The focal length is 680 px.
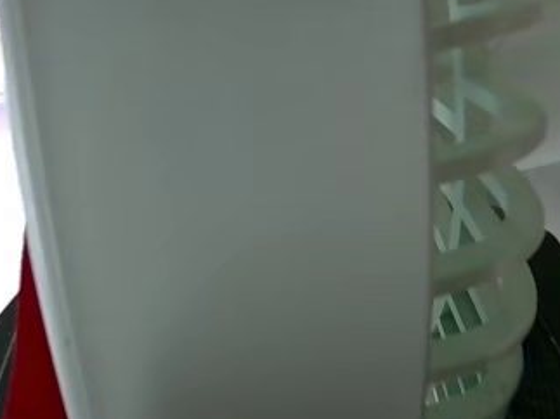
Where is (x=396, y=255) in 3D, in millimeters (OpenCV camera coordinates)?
(9, 4, 56)

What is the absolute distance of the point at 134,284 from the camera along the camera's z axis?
0.177 feet

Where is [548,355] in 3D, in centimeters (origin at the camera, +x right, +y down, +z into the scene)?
(2.6, 1.4, 6.7)

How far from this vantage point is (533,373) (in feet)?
0.227

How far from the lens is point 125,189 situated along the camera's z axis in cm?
5.3

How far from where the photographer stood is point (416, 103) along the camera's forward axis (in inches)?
2.11

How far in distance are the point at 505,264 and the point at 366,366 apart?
0.018 meters

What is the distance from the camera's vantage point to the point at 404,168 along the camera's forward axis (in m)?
0.054

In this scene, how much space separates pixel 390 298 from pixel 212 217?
0.016 m

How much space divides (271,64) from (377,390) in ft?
0.094

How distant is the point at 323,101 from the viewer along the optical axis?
5.3cm

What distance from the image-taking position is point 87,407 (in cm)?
5.6

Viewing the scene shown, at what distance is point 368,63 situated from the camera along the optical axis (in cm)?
5.3

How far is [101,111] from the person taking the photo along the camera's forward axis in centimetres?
5.2

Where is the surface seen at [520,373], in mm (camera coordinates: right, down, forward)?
(24, 16, 69)
